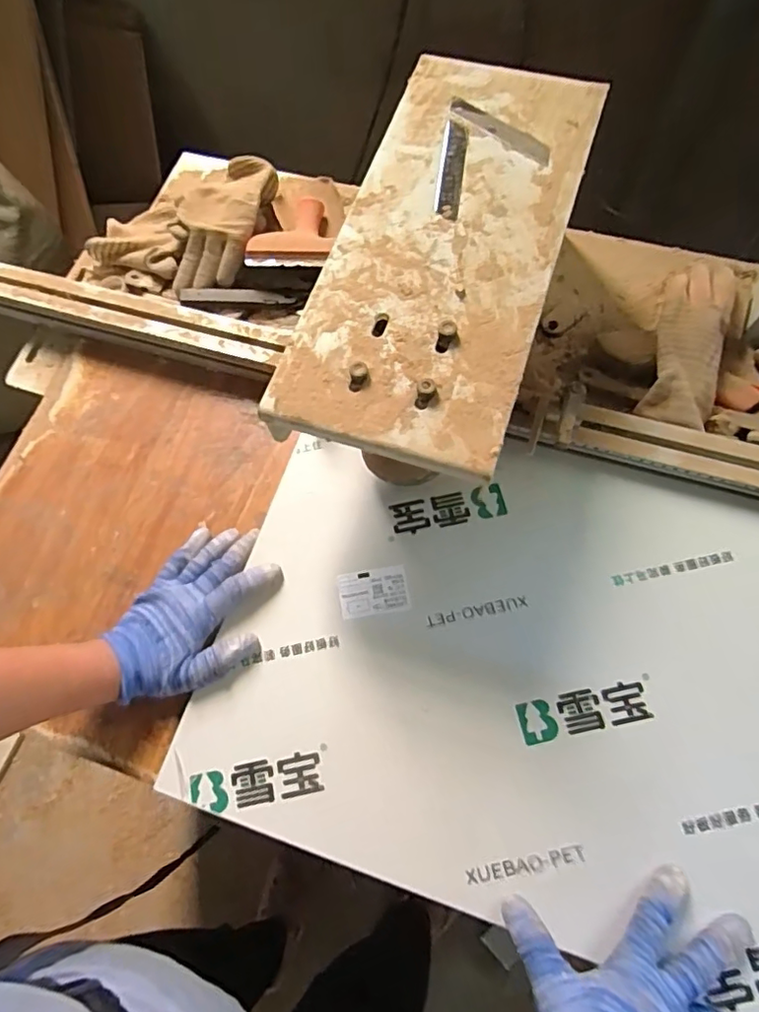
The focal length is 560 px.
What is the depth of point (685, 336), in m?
0.535
